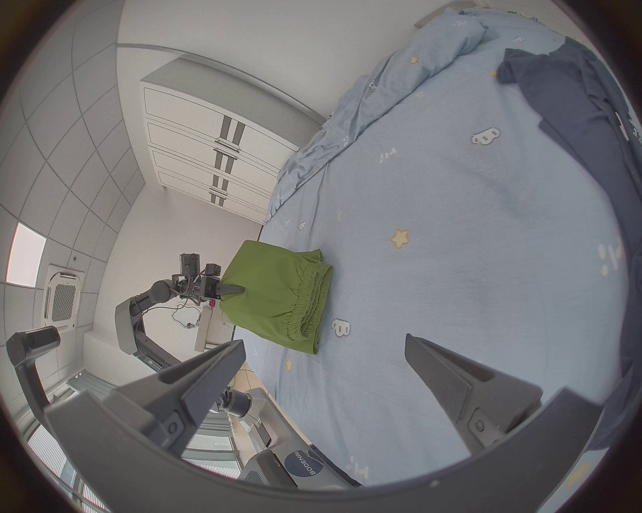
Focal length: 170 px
Between pixel (x=250, y=115) and pixel (x=329, y=325), the one lying at greater depth is pixel (x=250, y=115).
In camera coordinates, pixel (x=418, y=163) has a depth of 29 cm.
From where the picture was taken, pixel (x=313, y=347) is about 35 cm away.
The distance from the camera to pixel (x=205, y=187) comes out to 185 cm.
From the look of it, pixel (x=368, y=194) is 39 cm from the camera.
The vector from pixel (x=250, y=115) to pixel (x=205, y=187) has a length of 125 cm.
